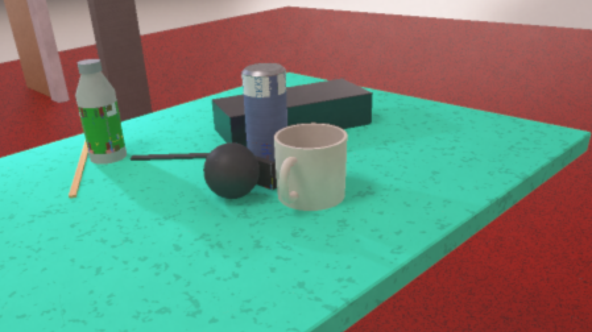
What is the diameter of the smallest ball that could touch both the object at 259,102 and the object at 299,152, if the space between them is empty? 0.028 m
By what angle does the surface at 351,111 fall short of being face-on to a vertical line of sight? 90°
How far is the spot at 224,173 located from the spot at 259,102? 0.105 m
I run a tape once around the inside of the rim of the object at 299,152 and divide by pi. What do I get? 0.075 m
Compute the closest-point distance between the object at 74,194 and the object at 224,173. 0.169 m
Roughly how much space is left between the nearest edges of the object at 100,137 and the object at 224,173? 0.183 m
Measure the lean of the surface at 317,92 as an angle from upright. 90°
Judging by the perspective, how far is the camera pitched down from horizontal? 24°
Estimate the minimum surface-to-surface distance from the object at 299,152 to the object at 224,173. 0.020 m
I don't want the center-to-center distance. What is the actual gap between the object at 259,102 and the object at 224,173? 0.027 m
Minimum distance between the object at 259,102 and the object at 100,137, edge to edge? 0.194 m
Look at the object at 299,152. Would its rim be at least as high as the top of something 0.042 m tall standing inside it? yes
